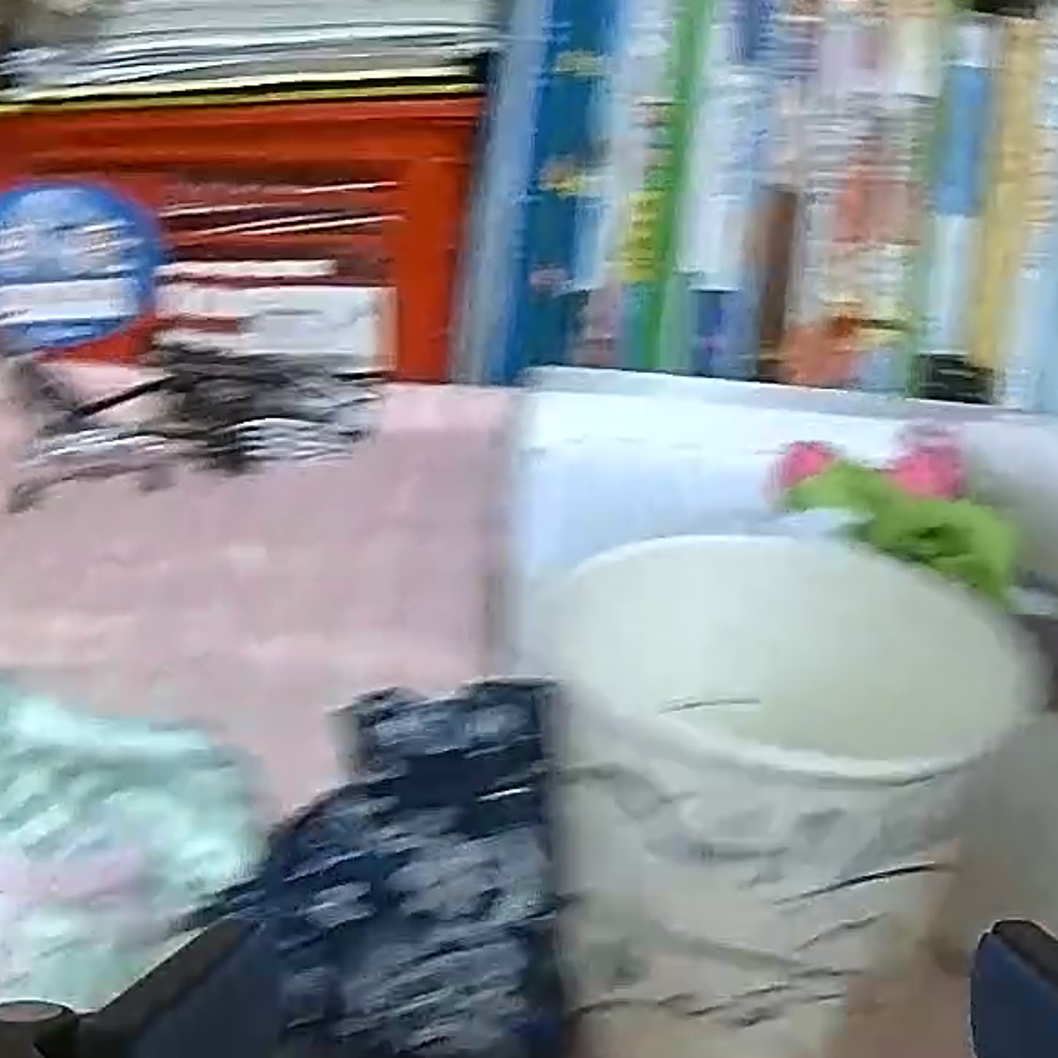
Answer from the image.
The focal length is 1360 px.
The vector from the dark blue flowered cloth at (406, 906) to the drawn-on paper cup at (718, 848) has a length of 7.2 cm.
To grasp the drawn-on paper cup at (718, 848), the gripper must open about 6.2 cm.
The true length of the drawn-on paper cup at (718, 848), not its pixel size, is 9.7 cm.
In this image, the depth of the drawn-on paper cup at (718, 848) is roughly 18.6 cm.
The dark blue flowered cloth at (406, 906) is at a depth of 23.2 cm.
